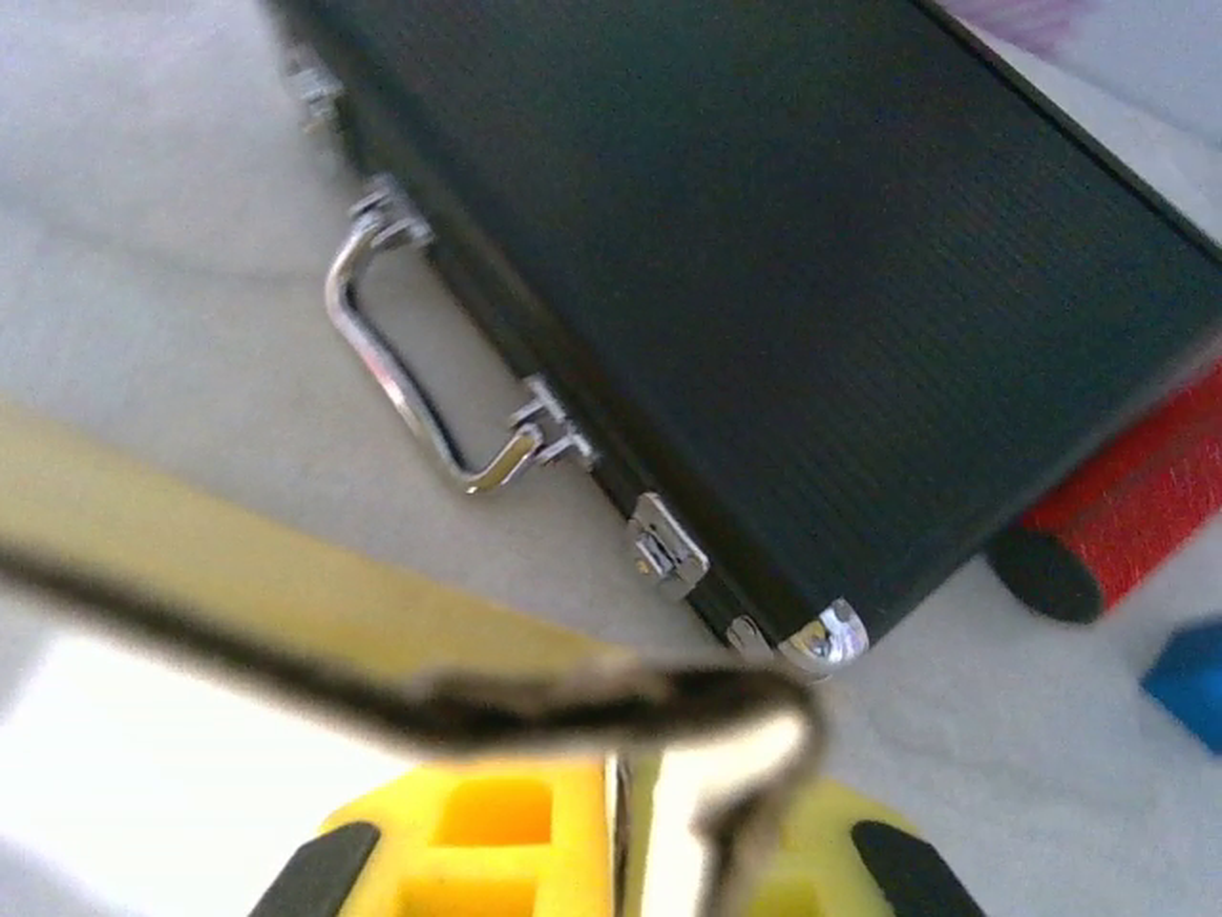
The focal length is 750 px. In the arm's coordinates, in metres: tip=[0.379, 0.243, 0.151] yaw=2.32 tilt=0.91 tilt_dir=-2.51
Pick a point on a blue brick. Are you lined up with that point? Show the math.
Blue brick: at (1186, 677)
Spot straight below the gripper: (547, 785)
Offset right in the image: about 0.197 m
Offset up in the image: about 0.028 m
Image right, in the arm's axes = (cos(yaw), sin(yaw)) = (cos(2.32), sin(2.32)) = (-0.681, 0.732)
Image up, in the arm's axes = (-sin(yaw), cos(yaw)) = (-0.732, -0.681)
Move = offset right * image right + offset up * image up = 0.197 * (-0.681, 0.732) + 0.028 * (-0.732, -0.681) = (-0.155, 0.125) m
Target = tip + move = (0.379, 0.243) + (-0.155, 0.125) = (0.224, 0.368) m
Distance to move = sqrt((-0.155)^2 + 0.125^2) = 0.199 m
Lined up (within 0.02 m)? 0.199 >= 0.02, so no
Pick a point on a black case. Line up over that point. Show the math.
Black case: at (842, 295)
Spot straight below the gripper: (547, 785)
Offset right in the image: about 0.077 m
Offset up in the image: about 0.125 m
Image right, in the arm's axes = (cos(yaw), sin(yaw)) = (cos(2.32), sin(2.32)) = (-0.681, 0.732)
Image up, in the arm's axes = (-sin(yaw), cos(yaw)) = (-0.732, -0.681)
Move = offset right * image right + offset up * image up = 0.077 * (-0.681, 0.732) + 0.125 * (-0.732, -0.681) = (-0.144, -0.029) m
Target = tip + move = (0.379, 0.243) + (-0.144, -0.029) = (0.235, 0.214) m
Distance to move = sqrt((-0.144)^2 + (-0.029)^2) = 0.147 m
Already lined up (within 0.02 m)? 0.147 >= 0.02, so no
